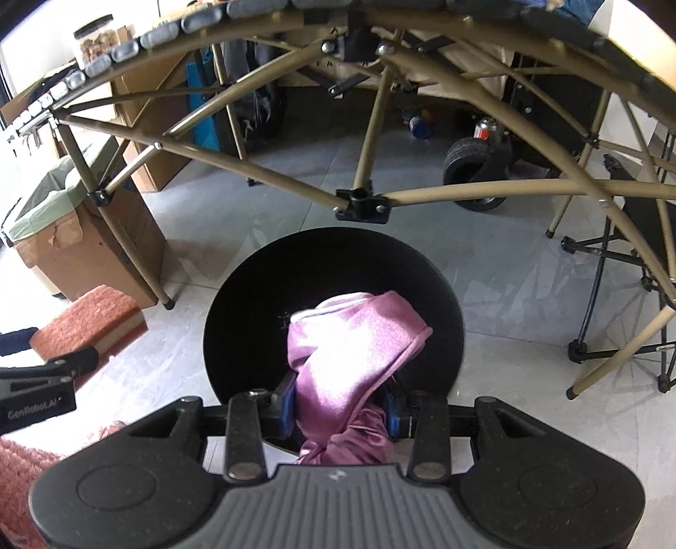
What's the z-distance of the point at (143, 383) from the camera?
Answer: That's 51.2 cm.
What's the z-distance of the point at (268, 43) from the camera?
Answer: That's 44.9 cm.
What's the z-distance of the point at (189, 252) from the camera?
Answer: That's 69.5 cm.
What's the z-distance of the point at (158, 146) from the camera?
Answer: That's 24.5 cm.
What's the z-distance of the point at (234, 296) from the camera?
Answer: That's 29.0 cm.
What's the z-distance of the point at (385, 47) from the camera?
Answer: That's 14.3 cm.
